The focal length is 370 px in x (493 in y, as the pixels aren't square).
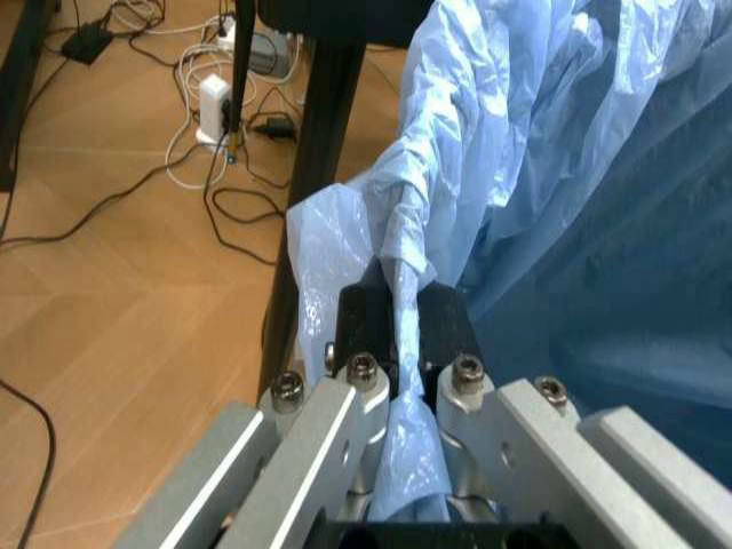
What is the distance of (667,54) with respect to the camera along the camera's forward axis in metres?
0.15

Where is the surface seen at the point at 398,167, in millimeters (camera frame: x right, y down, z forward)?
(11, -26, 116)

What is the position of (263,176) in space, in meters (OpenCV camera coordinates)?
(-0.324, -0.242, 1.193)

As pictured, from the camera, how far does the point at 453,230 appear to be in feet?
0.49

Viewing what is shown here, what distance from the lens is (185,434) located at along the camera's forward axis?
0.77 meters

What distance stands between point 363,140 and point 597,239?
4.309 ft

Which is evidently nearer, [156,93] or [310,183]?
[310,183]

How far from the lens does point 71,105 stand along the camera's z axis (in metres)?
1.12

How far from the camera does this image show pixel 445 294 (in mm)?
118

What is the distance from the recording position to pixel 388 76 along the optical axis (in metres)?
1.72

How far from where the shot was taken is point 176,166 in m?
1.12

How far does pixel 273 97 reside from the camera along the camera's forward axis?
4.576 feet

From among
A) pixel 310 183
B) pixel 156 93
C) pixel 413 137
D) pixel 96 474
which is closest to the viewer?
pixel 413 137

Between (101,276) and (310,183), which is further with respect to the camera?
(101,276)

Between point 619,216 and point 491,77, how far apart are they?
9.6 centimetres

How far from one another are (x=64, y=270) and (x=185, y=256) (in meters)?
0.27

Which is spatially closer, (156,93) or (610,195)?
(610,195)

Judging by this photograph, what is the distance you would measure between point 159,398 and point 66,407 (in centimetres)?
16.8

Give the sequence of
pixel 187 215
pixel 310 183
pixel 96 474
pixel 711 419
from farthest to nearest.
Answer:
pixel 187 215
pixel 96 474
pixel 310 183
pixel 711 419

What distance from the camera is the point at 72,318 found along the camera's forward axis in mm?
825

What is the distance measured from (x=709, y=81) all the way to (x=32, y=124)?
144.3cm

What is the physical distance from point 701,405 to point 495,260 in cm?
10.6

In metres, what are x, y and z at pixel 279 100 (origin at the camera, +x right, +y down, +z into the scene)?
(-0.320, -0.503, 1.400)
